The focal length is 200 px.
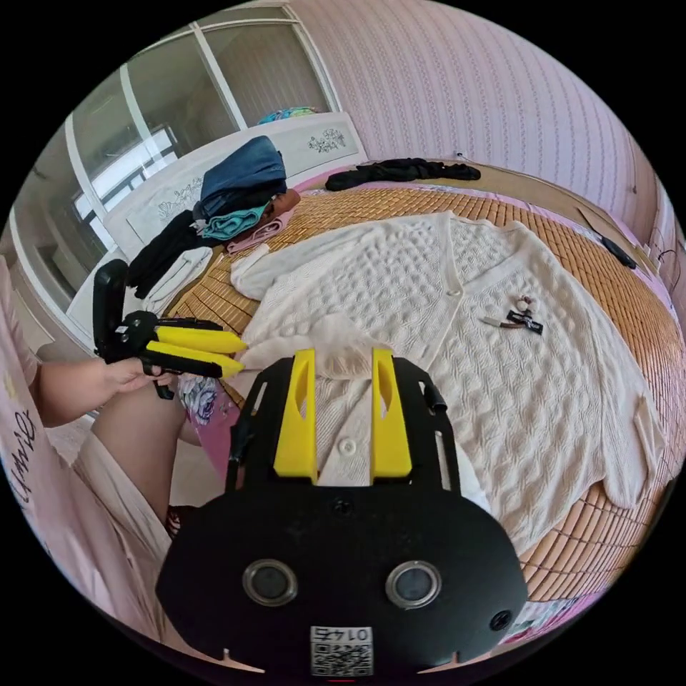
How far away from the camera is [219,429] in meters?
0.225

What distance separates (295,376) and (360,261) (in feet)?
0.927

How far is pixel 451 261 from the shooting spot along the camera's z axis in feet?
0.891

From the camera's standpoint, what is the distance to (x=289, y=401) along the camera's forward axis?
0.081 m

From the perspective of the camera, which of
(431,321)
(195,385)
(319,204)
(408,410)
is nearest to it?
(408,410)

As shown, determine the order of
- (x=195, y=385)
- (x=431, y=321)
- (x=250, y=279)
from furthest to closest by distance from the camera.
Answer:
(x=250, y=279) → (x=195, y=385) → (x=431, y=321)

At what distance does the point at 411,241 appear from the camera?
320 millimetres

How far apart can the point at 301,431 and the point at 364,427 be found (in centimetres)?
11.1

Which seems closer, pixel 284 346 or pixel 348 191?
pixel 284 346

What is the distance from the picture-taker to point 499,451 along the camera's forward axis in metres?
0.129

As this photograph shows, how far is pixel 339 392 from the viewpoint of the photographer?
194 mm

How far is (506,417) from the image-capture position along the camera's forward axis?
14.2 centimetres

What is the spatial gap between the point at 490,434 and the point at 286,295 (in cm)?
32.1

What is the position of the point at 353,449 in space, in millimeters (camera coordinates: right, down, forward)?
(7, 85, 160)

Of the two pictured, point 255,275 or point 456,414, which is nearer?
point 456,414

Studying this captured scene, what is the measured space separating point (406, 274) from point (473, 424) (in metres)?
0.222

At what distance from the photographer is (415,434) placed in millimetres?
68

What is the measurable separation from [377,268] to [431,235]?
0.464 feet

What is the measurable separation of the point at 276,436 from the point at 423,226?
44.0 cm

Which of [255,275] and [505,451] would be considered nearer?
[505,451]

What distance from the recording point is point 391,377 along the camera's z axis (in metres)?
0.093

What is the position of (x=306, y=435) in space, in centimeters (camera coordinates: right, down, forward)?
(-1.4, 3.1, 6.9)

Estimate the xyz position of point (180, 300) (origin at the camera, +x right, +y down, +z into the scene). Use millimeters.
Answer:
(-504, -152, 483)
